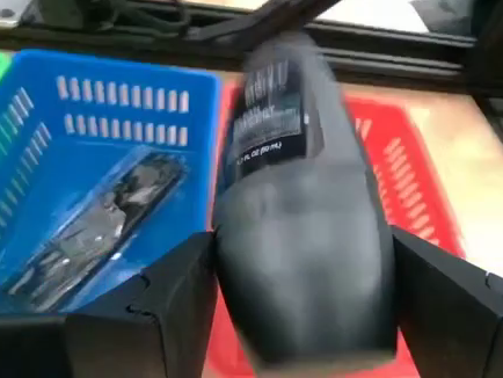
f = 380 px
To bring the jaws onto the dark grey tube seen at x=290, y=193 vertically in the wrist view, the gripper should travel 2.0 cm up.
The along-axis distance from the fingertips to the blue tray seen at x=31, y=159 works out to 10.4 cm.
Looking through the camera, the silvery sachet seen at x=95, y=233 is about 19.4 cm away.
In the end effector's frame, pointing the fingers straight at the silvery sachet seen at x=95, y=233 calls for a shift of 9.8 cm left and 4.0 cm down.
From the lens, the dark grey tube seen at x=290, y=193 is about 9.0 cm away.
